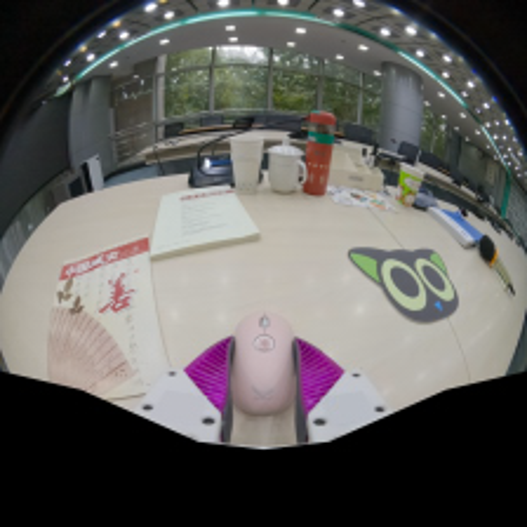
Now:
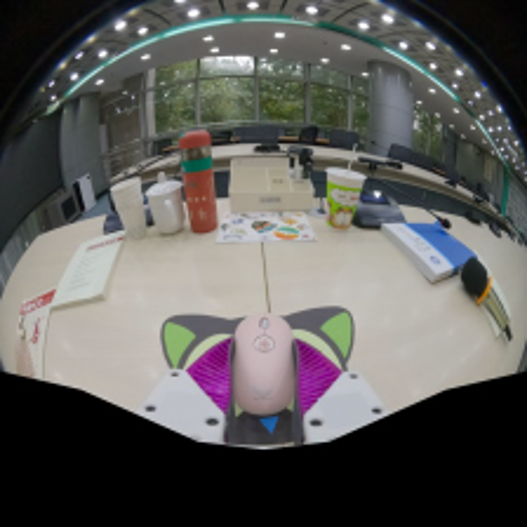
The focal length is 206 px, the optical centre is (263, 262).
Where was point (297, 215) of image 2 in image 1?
[373, 193]
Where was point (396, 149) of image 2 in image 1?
[405, 146]
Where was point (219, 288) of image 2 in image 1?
[366, 233]
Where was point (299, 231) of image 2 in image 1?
[385, 204]
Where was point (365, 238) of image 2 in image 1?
[421, 215]
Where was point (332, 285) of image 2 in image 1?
[422, 239]
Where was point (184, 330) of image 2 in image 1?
[366, 258]
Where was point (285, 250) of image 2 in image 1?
[385, 215]
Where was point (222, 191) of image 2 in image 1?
hidden
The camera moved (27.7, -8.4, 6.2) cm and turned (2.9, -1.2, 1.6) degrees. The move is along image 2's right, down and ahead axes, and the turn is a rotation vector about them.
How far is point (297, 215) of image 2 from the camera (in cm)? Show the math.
In image 1: (373, 193)
Lens distortion: too large to triangulate
Depth by eye ≈ 50.9 cm
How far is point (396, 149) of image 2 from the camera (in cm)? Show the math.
In image 1: (405, 146)
Lens distortion: too large to triangulate
Depth by eye ≈ 251.9 cm
